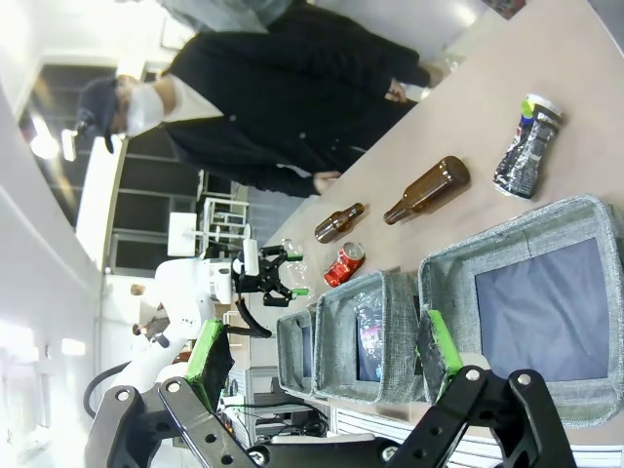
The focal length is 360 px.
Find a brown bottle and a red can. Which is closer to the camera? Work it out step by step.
Brown bottle: pixel (443, 182), depth ≈ 51.0 cm
Red can: pixel (345, 265), depth ≈ 80.6 cm
Comparison: 51.0 < 80.6
Answer: brown bottle
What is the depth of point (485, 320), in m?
0.454
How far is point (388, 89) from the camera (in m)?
1.011
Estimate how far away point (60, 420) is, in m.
2.431
